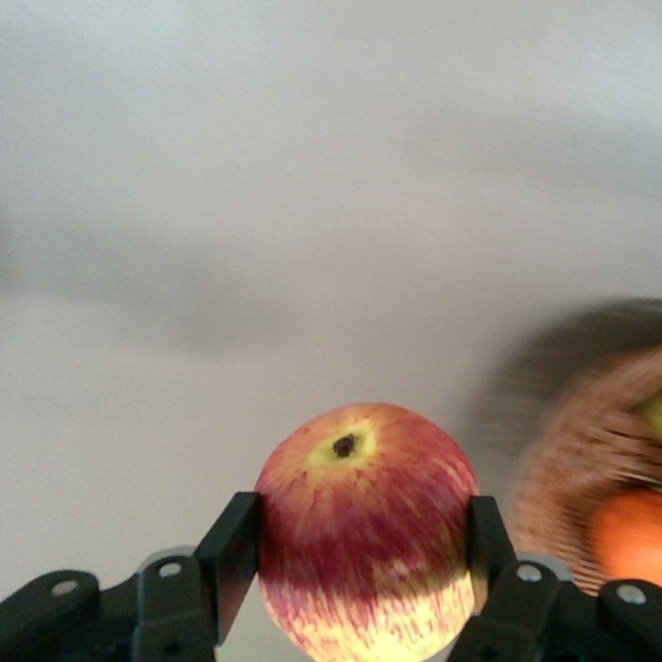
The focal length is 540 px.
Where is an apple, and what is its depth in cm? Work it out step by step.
Location: (367, 490)
Edges: (261, 532), (466, 532)
Size in the image = 466 − 261 = 205 px
True size ≈ 5.3 cm
Depth = focal length × true size / size in the image = 540 × 5.3 / 205 = 14.0 cm
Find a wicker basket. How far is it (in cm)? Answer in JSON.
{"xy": [593, 448], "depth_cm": 35.2}
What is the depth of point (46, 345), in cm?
35.2
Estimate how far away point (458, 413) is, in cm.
38.0
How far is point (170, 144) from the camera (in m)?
0.300
